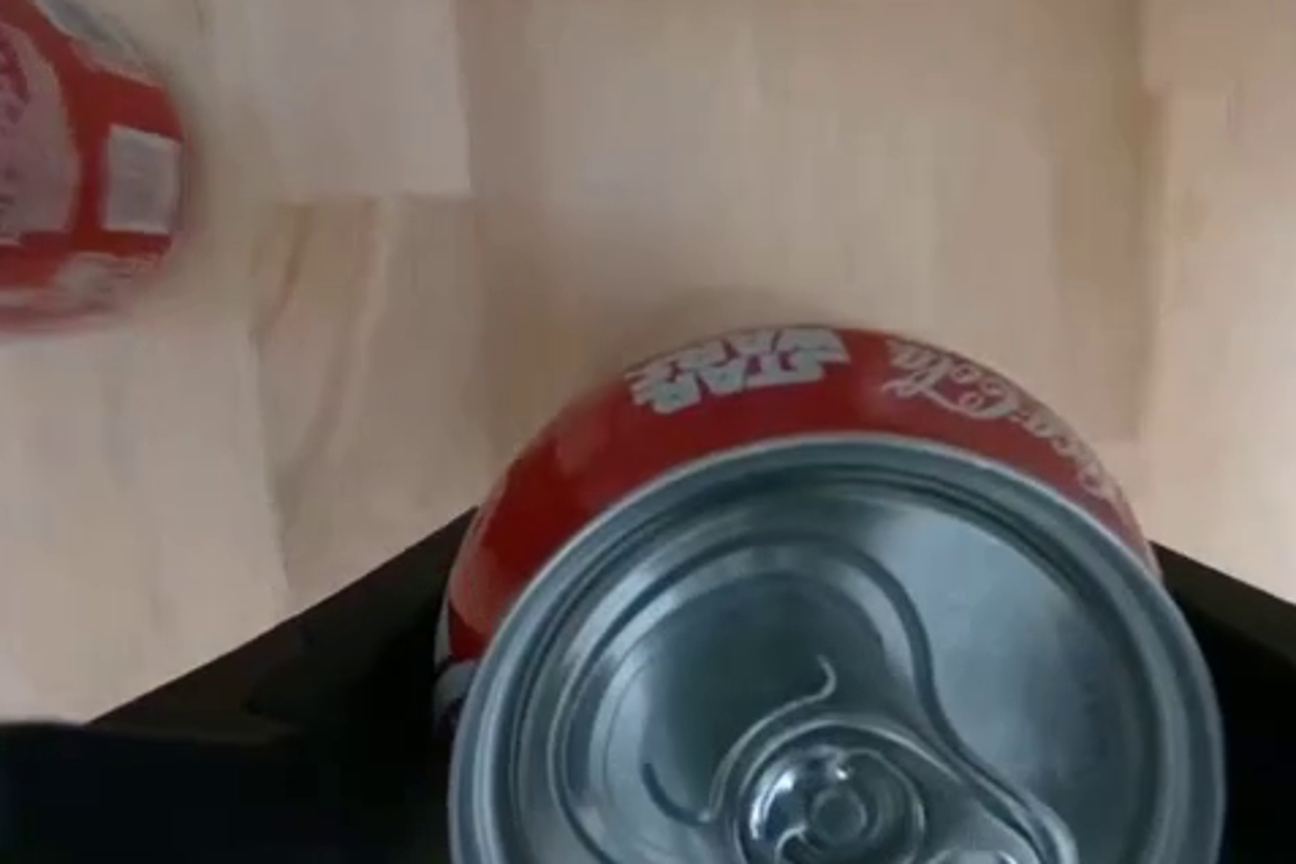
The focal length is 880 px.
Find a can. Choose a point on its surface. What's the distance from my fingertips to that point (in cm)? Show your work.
Where the fingertips would meet: pixel (790, 536), depth ≈ 10.9 cm
Can: pixel (821, 653), depth ≈ 6.8 cm
Ahead = object depth − fingertip depth = 6.8 − 10.9 = -4.1 cm
Right of the fingertips ≈ -0.1 cm
Down from the fingertips ≈ 0.2 cm
Total distance = √(ahead² + right² + down²) = √((-4.1)² + (-0.1)² + 0.2²) = 4.1 cm
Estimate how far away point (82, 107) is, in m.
0.13
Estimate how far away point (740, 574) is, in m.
0.07
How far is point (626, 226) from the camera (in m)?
0.18
